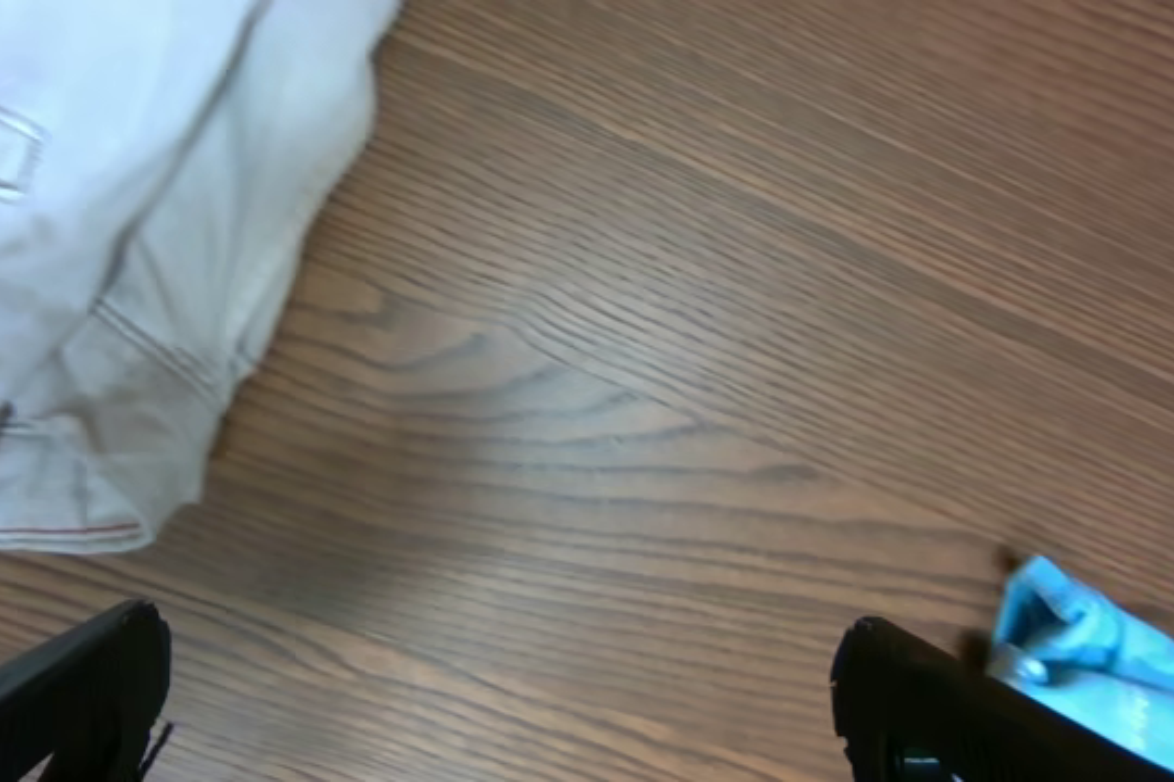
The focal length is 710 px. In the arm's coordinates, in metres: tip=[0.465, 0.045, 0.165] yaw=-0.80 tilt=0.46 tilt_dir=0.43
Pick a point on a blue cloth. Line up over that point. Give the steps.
Blue cloth: pixel (1081, 654)
Spot straight below the gripper: (430, 472)
Error right in the picture: about 0.263 m
Error up in the picture: about -0.075 m
Picture right, in the arm's axes = (cos(yaw), sin(yaw)) = (cos(-0.80), sin(-0.80)) = (0.697, -0.717)
Picture up, in the arm's axes = (-sin(yaw), cos(yaw)) = (0.717, 0.697)
Move = error right * picture right + error up * picture up = 0.263 * (0.697, -0.717) + (-0.075) * (0.717, 0.697) = (0.130, -0.241) m
New position = tip + move = (0.465, 0.045) + (0.130, -0.241) = (0.595, -0.196) m
Length of the move = sqrt(0.130^2 + (-0.241)^2) = 0.274 m
Lined up before moving (within 0.02 m)? 0.274 >= 0.02, so no
